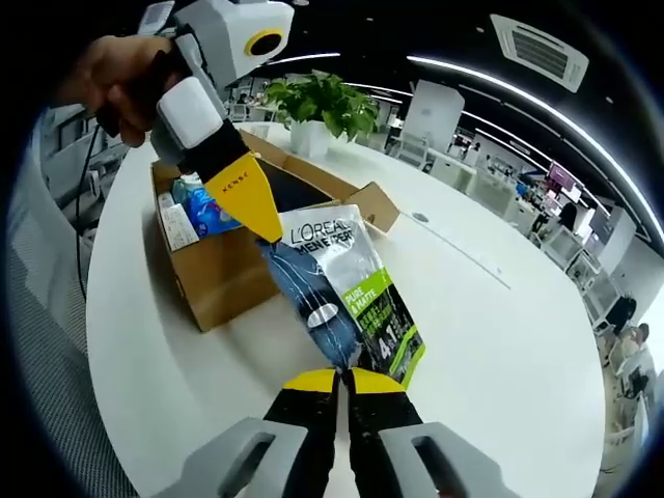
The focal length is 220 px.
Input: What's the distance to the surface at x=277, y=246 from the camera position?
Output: 11.6 cm
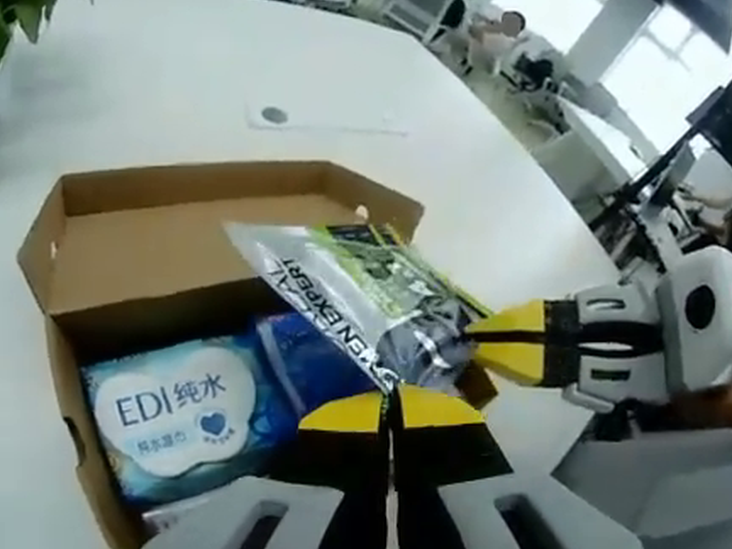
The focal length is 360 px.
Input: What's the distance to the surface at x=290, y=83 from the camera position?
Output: 55.0 cm
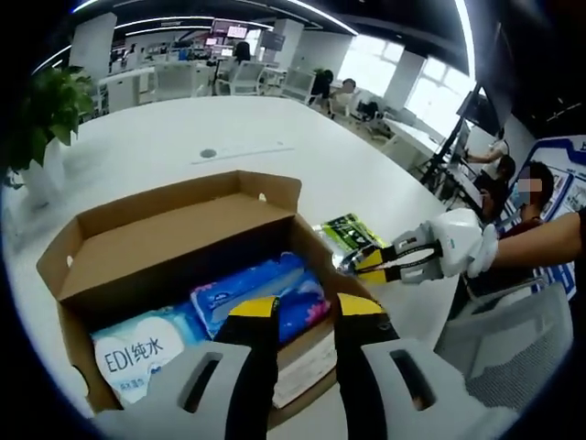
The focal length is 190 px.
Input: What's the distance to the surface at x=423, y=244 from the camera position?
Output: 22.3 cm
